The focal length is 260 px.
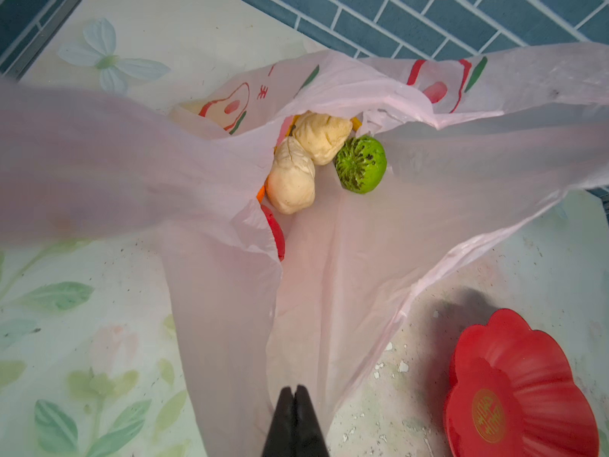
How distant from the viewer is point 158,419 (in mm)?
219

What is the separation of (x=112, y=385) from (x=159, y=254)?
12.2 cm

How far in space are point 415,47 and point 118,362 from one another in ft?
2.085

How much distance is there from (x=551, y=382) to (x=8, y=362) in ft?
2.071

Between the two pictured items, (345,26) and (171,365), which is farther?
(345,26)

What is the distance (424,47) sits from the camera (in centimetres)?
50.7

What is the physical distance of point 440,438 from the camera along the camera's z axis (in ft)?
1.022

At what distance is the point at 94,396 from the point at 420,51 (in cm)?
67.1

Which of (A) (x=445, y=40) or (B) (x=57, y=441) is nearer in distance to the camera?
(B) (x=57, y=441)

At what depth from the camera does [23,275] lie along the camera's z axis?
0.222 m

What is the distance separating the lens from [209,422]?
11.9cm

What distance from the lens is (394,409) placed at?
0.993ft

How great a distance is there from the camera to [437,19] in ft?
1.539

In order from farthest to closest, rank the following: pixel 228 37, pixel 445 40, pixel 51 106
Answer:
pixel 445 40 → pixel 228 37 → pixel 51 106

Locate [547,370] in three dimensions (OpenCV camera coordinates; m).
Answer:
(0.343, 0.187, 0.363)

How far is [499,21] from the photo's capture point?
461mm

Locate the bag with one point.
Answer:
(391, 237)

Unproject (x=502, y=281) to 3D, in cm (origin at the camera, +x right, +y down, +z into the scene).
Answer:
(34.6, 8.8, 45.8)
